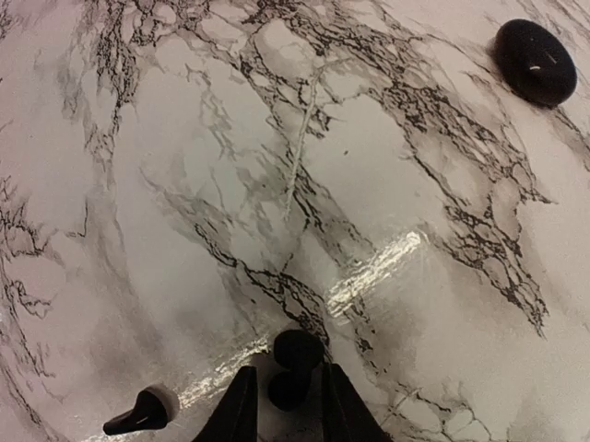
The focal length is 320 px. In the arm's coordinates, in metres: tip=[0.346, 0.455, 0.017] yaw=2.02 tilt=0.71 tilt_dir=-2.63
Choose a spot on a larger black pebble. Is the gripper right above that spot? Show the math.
Larger black pebble: pixel (298, 350)
Going straight down, the gripper lands at: (291, 377)
Gap right in the image ≈ 0.003 m
Gap up in the image ≈ 0.010 m
Image right, in the arm's axes = (cos(yaw), sin(yaw)) = (cos(2.02), sin(2.02)) = (-0.434, 0.901)
Image up, in the arm's axes = (-sin(yaw), cos(yaw)) = (-0.901, -0.434)
Move = gap right · image right + gap up · image up = 0.003 · (-0.434, 0.901) + 0.010 · (-0.901, -0.434) = (-0.010, -0.002) m
Goal = tip + move = (0.346, 0.455) + (-0.010, -0.002) = (0.336, 0.453) m
Length of the move = √((-0.010)² + (-0.002)²) = 0.010 m
Lined up (within 0.02 m)? 0.010 < 0.02, so yes
